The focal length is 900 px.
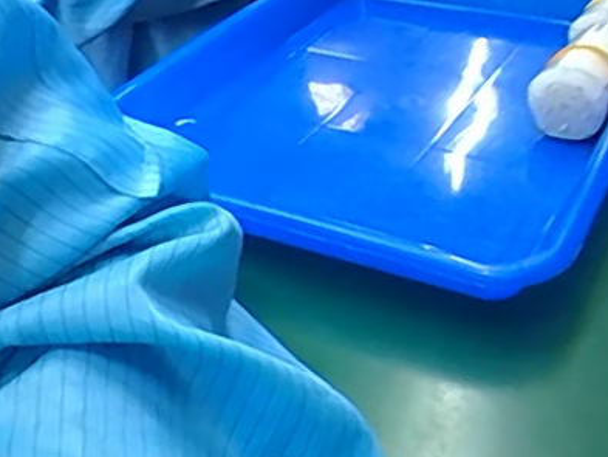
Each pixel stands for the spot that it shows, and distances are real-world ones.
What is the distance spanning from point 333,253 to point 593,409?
11.9 centimetres

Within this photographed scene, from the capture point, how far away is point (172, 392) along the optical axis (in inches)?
9.51

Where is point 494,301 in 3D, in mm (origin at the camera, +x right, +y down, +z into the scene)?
(75, 29, 353)

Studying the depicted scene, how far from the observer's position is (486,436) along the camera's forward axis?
306 mm

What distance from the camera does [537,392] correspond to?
0.33 meters

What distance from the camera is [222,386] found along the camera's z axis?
24.4 centimetres

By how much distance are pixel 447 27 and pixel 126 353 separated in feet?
1.50

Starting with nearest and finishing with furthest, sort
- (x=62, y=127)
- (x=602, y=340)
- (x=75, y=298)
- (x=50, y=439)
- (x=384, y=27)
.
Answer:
(x=50, y=439) → (x=75, y=298) → (x=62, y=127) → (x=602, y=340) → (x=384, y=27)

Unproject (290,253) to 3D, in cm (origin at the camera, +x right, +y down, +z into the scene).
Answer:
(-0.6, 1.1, 39.4)

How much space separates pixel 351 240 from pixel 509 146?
15.9 centimetres

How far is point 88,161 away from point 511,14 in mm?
419

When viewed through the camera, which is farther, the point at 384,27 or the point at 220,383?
the point at 384,27

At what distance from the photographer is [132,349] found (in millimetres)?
238

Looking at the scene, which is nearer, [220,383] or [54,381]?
[54,381]

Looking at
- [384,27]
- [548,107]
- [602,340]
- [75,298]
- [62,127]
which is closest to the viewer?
[75,298]

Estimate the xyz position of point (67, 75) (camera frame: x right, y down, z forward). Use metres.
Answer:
(-0.074, -0.048, 0.282)

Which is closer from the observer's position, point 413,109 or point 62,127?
point 62,127

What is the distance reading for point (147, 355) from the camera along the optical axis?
24.1 cm

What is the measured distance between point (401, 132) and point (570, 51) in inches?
3.71

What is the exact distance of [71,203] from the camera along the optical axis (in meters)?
0.25

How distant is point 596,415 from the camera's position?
12.25 inches

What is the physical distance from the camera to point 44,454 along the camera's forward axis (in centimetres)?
20.1
